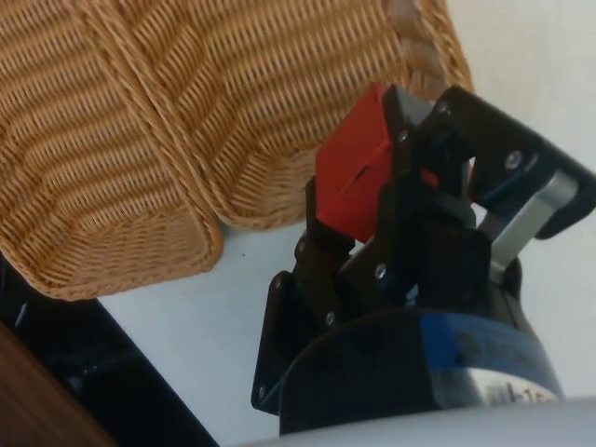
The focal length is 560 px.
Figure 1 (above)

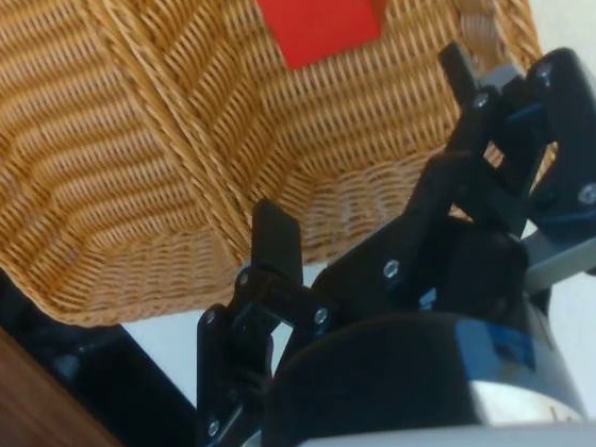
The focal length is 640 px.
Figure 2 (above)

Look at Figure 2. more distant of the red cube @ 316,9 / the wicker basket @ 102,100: The wicker basket
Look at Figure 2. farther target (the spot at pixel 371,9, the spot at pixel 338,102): The spot at pixel 338,102
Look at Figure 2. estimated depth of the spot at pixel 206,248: 49 cm
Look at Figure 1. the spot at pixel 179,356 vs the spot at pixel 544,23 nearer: The spot at pixel 544,23
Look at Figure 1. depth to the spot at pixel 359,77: 39 cm
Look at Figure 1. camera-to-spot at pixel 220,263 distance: 53 cm
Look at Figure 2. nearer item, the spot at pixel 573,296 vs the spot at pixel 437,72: The spot at pixel 437,72
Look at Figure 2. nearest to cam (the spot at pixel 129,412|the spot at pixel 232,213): The spot at pixel 232,213
